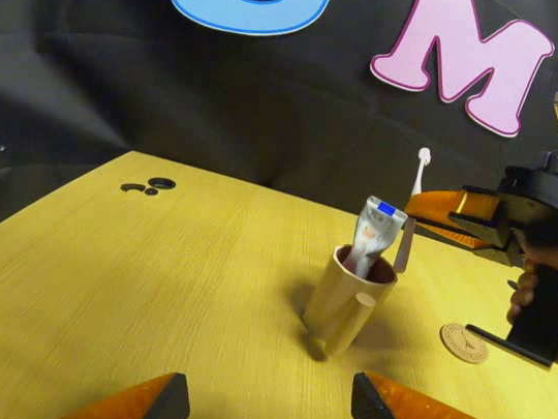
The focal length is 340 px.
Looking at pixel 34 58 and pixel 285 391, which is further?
pixel 34 58

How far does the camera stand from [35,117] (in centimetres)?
50.4

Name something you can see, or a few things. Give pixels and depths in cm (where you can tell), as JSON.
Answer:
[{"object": "cup", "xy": [348, 300]}, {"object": "toothpaste", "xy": [376, 228], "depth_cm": 33.7}, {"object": "coaster", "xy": [465, 342], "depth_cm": 39.5}, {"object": "toothbrush", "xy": [416, 189]}, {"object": "worktop", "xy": [111, 298], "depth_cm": 31.4}]

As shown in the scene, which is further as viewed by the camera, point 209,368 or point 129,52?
point 129,52

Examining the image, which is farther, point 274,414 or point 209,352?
point 209,352

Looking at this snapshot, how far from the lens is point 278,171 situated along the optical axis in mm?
694

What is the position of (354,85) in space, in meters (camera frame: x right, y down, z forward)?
(0.140, -0.264, 0.566)

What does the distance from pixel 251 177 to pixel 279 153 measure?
88 mm

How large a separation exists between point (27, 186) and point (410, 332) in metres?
0.760

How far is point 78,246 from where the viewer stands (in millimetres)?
371

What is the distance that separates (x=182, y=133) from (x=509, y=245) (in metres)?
0.618

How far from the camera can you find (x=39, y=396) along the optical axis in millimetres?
175

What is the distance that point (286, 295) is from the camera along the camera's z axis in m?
0.410

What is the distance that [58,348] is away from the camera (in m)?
0.230

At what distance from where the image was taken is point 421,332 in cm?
40.2

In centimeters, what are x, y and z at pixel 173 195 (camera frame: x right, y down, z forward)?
(-19.1, -3.2, 57.7)

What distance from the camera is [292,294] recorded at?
41.6cm

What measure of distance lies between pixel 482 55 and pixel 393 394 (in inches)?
26.04
